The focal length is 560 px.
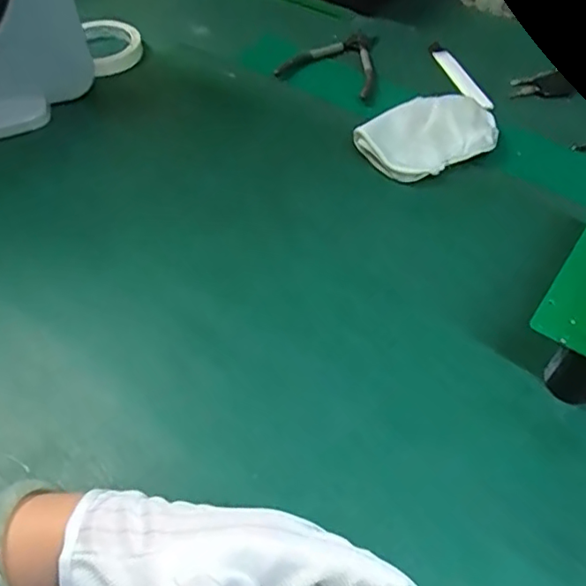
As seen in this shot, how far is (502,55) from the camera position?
0.660 m

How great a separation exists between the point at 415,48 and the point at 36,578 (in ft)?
2.151

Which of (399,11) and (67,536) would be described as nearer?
(67,536)

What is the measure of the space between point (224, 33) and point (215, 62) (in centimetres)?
5.0

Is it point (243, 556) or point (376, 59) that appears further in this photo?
point (376, 59)

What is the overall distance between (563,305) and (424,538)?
0.564 feet

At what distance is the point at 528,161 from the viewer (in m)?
0.530

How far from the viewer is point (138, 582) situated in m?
0.241

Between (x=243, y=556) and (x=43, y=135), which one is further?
(x=43, y=135)

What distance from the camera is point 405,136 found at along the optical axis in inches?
20.98

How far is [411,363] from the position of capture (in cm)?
40.2

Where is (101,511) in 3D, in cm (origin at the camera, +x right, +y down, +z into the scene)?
(-9.2, 10.4, 26.6)

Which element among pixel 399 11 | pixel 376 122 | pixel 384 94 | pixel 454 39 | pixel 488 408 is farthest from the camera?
pixel 399 11

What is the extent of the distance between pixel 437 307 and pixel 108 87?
426mm

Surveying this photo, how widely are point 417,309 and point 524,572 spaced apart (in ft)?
0.619

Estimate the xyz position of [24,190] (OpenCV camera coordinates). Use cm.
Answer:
(-25.4, -9.7, 52.6)

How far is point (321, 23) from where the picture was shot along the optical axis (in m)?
0.663

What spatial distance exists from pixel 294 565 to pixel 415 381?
0.183 m

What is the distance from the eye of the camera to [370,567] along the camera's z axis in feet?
0.801

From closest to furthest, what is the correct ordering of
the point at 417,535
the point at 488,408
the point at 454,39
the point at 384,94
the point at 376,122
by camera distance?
the point at 417,535, the point at 488,408, the point at 376,122, the point at 384,94, the point at 454,39

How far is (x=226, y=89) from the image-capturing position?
596 millimetres

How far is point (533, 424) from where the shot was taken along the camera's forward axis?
0.373 metres

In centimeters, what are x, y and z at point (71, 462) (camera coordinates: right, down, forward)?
(-14.1, 10.8, 35.4)
